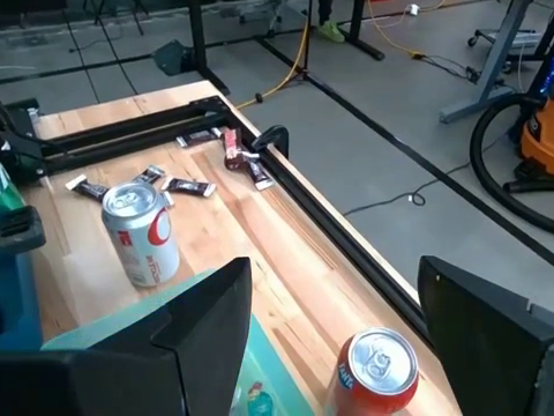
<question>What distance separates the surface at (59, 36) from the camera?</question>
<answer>304.0 centimeters</answer>
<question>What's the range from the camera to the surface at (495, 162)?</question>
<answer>202.5 centimeters</answer>
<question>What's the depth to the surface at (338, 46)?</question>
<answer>311.2 centimeters</answer>
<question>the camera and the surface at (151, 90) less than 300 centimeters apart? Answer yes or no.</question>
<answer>yes</answer>
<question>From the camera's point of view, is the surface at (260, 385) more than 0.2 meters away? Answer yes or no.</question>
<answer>yes</answer>
